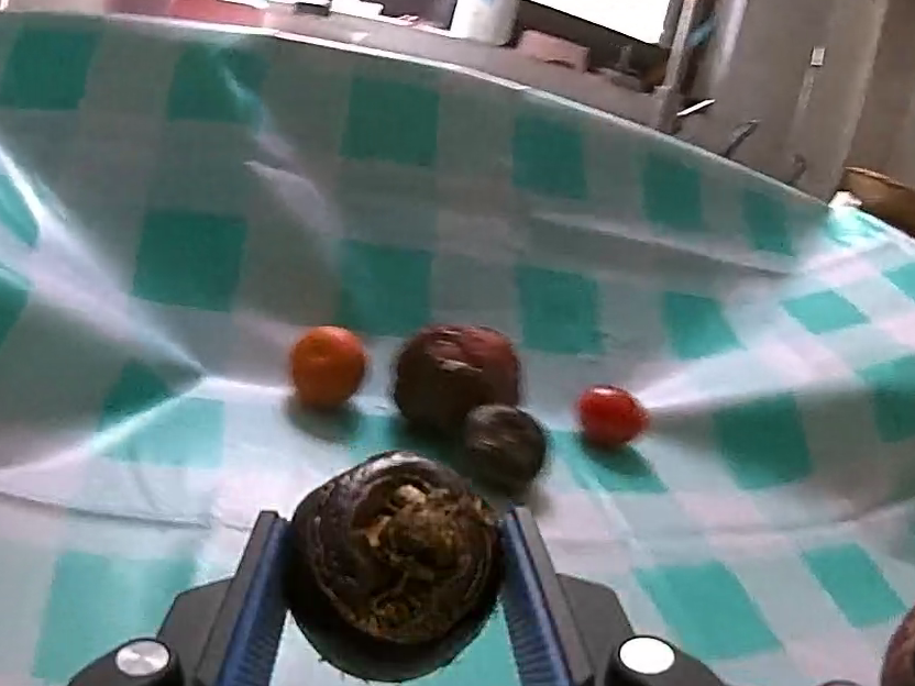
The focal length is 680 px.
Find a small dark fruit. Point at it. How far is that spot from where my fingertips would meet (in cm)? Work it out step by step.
Where the fingertips would meet: at (399, 541), depth: about 13.1 cm
Small dark fruit: at (505, 443), depth: about 29.7 cm
Forward = object depth - fingertip depth = 29.7 - 13.1 = 16.6 cm
Right of the fingertips: about 4.6 cm
Down from the fingertips: about 0.0 cm
Straight-line distance = sqrt(forward^2 + right^2 + down^2) = sqrt(16.6^2 + 4.6^2 + 0.0^2) = 17.2 cm
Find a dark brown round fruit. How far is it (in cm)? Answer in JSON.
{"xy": [396, 564], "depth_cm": 10.1}
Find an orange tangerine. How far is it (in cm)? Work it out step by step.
Position in the image: (329, 365)
Opposite edges: (321, 412), (333, 326)
Apparent size = sqrt((333 - 321)^2 + (412 - 326)^2) = 87 px
Real size: about 4.2 cm
Distance from the camera = focal length * real size / apparent size = 680 * 4.2 / 87 = 32.8 cm
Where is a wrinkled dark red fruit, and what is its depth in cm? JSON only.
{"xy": [456, 372], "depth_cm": 31.9}
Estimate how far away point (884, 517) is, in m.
0.34
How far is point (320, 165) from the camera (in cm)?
39.1
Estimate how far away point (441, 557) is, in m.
0.10
